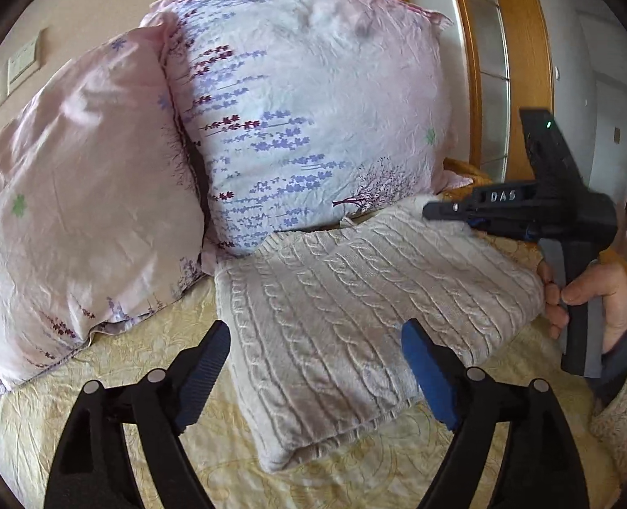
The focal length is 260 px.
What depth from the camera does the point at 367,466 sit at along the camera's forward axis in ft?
0.390

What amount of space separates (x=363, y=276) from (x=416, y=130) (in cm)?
22.6

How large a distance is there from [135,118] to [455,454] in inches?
12.74

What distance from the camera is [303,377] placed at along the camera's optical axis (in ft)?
0.445

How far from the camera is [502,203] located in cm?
13.8

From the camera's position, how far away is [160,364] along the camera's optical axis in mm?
207

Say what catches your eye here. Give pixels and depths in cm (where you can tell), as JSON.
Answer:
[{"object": "bed", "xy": [339, 485]}, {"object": "pillow", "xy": [301, 111], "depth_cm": 24.8}, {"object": "sweater", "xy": [360, 302], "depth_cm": 17.9}]

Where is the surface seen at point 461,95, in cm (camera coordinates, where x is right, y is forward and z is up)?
(35.7, 45.2, 38.9)

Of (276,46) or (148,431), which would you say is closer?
(148,431)

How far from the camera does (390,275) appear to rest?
0.646 ft

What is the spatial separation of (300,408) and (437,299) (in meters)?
0.114

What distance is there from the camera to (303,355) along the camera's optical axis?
0.486 ft

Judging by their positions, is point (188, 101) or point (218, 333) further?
point (188, 101)

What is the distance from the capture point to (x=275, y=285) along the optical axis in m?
0.220

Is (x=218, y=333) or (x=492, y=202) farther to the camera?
(x=492, y=202)

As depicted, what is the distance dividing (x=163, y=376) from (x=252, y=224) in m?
0.249

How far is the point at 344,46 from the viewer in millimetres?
227

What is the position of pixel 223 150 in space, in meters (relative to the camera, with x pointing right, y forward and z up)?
(-0.102, 0.258, 0.118)
